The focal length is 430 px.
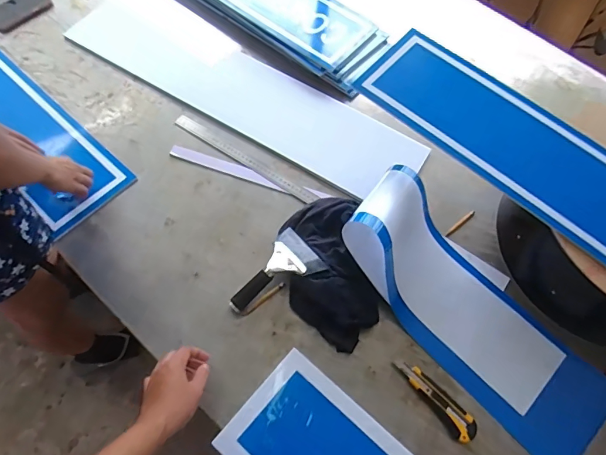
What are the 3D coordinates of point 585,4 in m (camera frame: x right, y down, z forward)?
(1.008, -0.795, 1.526)

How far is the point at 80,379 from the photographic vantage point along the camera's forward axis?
1.369m

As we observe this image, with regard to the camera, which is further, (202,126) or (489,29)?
(489,29)

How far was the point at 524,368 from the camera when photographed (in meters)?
0.758

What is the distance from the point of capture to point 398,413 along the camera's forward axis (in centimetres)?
71.8

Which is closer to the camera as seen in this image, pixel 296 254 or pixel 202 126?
pixel 296 254

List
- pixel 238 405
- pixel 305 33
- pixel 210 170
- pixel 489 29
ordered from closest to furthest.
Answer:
pixel 238 405
pixel 210 170
pixel 305 33
pixel 489 29

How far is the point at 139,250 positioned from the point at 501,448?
72.9cm

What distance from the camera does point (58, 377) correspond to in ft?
4.459

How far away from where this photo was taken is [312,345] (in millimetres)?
760

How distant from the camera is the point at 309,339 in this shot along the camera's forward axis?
76.2 centimetres

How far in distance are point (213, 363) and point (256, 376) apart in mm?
79

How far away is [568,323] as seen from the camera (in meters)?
0.775

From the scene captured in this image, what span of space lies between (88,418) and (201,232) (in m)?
0.922

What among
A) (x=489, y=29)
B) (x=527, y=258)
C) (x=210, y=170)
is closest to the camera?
(x=527, y=258)

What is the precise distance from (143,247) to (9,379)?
3.051 ft

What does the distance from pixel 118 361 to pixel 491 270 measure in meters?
1.156

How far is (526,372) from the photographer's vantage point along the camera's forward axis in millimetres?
755

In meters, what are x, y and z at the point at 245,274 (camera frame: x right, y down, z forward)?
(-0.108, 0.088, 0.813)

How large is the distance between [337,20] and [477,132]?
0.425m

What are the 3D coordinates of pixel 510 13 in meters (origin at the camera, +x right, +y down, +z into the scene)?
(0.834, -0.860, 1.719)

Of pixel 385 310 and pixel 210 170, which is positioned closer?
pixel 385 310

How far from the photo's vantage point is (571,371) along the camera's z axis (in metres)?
0.765
